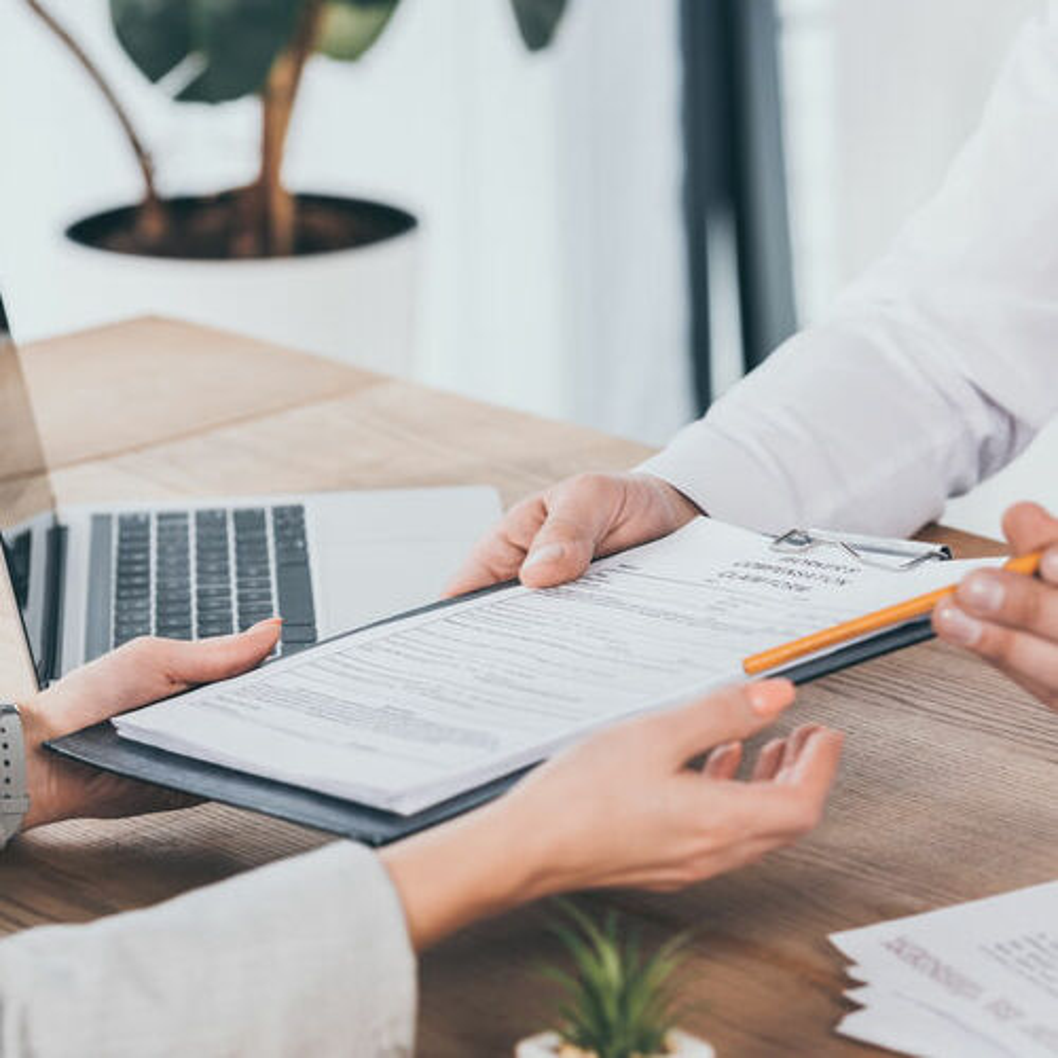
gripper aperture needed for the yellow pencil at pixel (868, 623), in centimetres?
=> 0.6
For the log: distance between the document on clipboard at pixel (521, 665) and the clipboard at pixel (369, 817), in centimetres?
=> 10.8
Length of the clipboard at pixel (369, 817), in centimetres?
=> 31.1
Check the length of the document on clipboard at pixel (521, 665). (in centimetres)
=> 32.7
